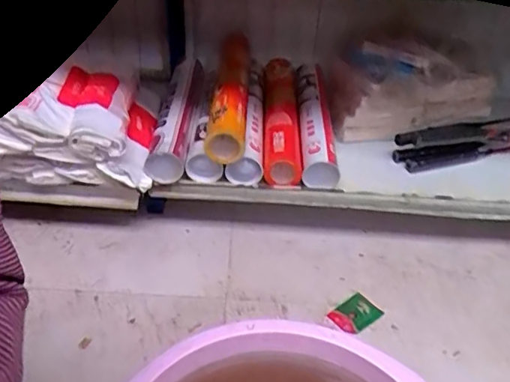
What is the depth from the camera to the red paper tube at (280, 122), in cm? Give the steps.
Edge pixels: (282, 58), (282, 186)
True size across the line of sight ≈ 24.4 cm
Size in pixels = 186 - 58 = 128 px
Focal length ≈ 540 px
Distance from the camera = focal length × true size / size in pixels = 540 × 24.4 / 128 = 102.9 cm
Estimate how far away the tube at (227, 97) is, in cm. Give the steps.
Edge pixels: (232, 32), (222, 164)
True size across the line of sight ≈ 23.9 cm
Size in pixels = √((232 - 222)² + (164 - 32)²) = 132 px
Distance from the camera = focal length × true size / size in pixels = 540 × 23.9 / 132 = 97.8 cm
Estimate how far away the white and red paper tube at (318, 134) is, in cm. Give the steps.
Edge pixels: (315, 65), (321, 189)
True size across the line of sight ≈ 23.0 cm
Size in pixels = √((321 - 315)² + (189 - 65)²) = 124 px
Distance from the camera = focal length × true size / size in pixels = 540 × 23.0 / 124 = 100.2 cm
